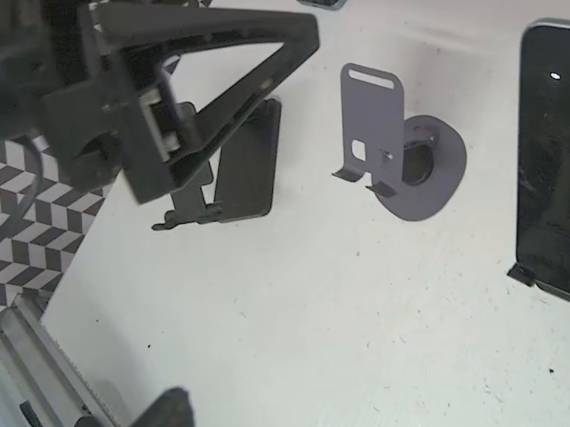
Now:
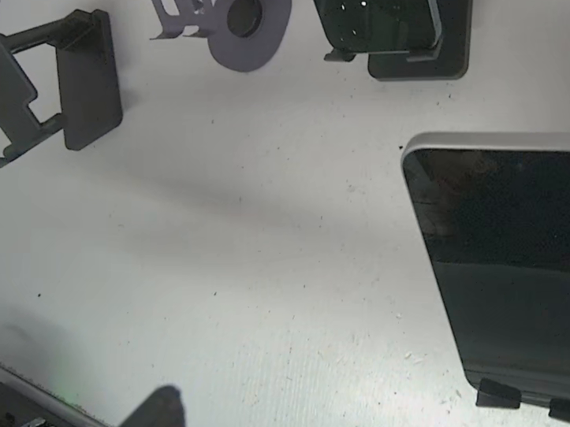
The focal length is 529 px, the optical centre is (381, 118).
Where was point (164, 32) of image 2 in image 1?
[344, 170]
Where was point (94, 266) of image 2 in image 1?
[205, 341]
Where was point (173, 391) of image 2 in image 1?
on the gripper
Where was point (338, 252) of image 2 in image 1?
out of view
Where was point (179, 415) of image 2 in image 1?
on the gripper
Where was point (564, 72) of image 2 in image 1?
out of view
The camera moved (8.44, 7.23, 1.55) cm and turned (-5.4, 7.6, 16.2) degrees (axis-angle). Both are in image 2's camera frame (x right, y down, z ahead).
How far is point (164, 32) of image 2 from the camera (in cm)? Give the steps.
Same point in image 1: (344, 170)
Lens distortion: small
With the camera's turn undone = (344, 170) rotated by (5.4, -7.6, -16.2) degrees = (283, 139)
Shift in x = 283 − 164 = 119 px
Pixels from centre = 283 − 381 = -98 px
Depth = (focal length × move right − pixels from centre × move ahead) ÷ shift = (529 × 8.44 − (-98) × 1.55) ÷ 119 = (4464.76 − (-151.9)) ÷ 119 = 4616.66 ÷ 119 = 38.8 cm
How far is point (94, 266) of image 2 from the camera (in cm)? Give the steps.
Same point in image 1: (205, 341)
Lens distortion: small, but non-square pixels can throw off triangulation
Depth ≈ 47.0 cm
